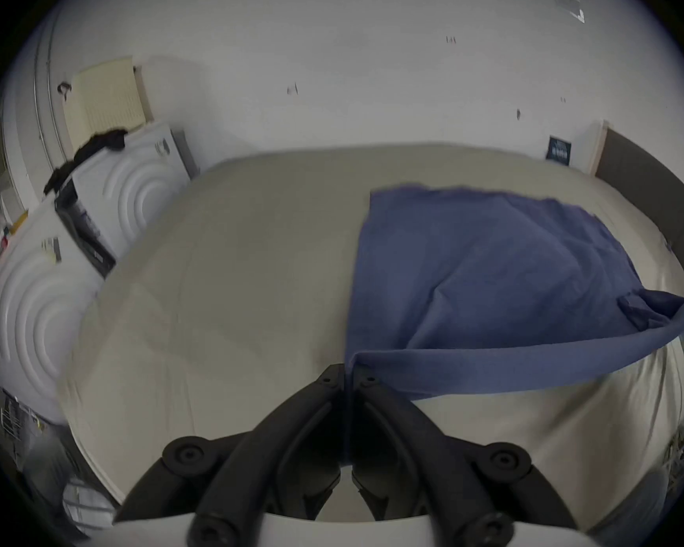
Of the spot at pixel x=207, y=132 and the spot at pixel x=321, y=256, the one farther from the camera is the spot at pixel x=207, y=132.
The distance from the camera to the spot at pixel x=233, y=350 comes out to 0.24 meters.
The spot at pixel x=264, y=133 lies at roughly 0.84 meters from the camera.
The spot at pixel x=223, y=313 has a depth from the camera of 0.28 meters.
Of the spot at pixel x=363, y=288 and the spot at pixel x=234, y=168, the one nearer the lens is the spot at pixel x=363, y=288.
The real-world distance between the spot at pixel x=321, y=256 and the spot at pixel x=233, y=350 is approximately 0.18 meters.
